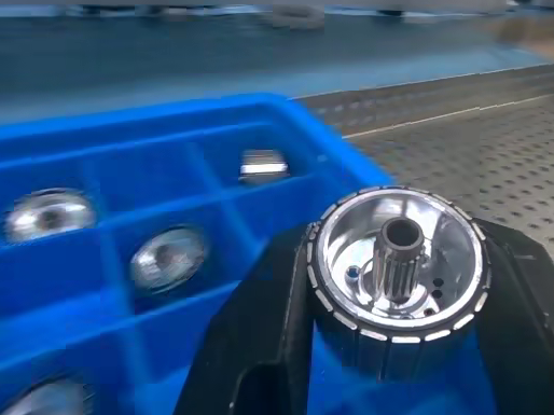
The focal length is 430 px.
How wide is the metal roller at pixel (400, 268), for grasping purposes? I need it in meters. Best guess: 0.033 m.
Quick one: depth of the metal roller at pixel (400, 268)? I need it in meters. 0.078 m or so.
